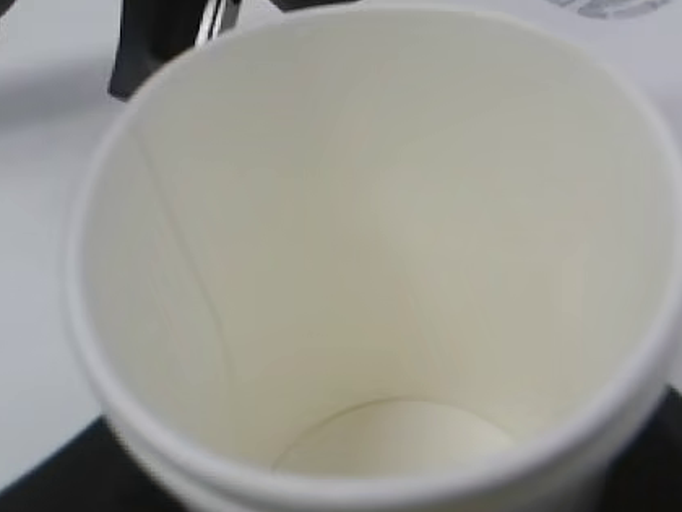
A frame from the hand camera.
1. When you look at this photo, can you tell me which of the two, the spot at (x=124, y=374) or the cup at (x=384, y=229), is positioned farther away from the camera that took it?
The cup at (x=384, y=229)
